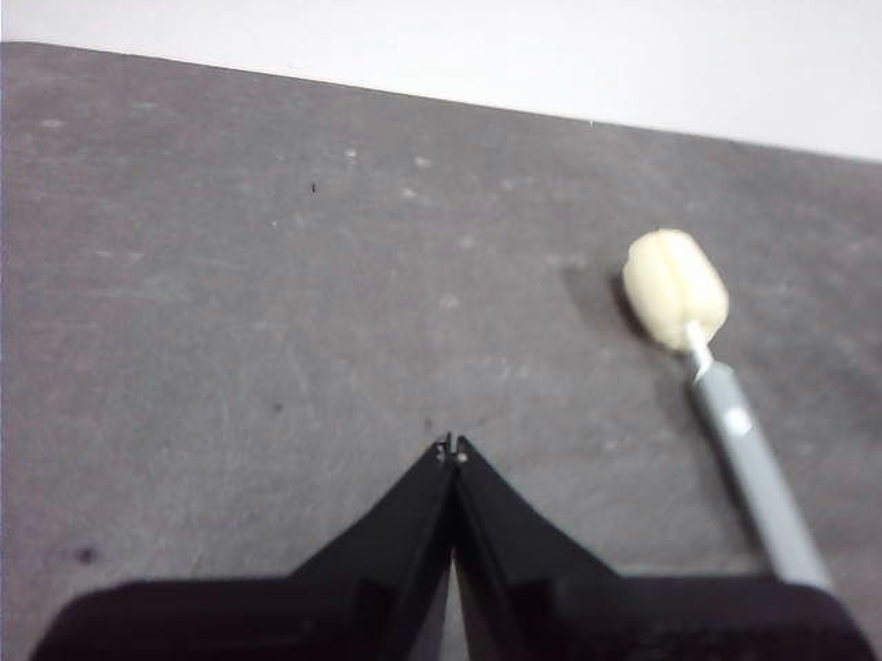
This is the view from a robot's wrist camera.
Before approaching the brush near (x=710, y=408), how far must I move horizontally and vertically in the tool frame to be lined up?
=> right by 141 millimetres, down by 87 millimetres
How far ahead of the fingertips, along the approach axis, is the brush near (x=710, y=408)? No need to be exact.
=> ~190 millimetres
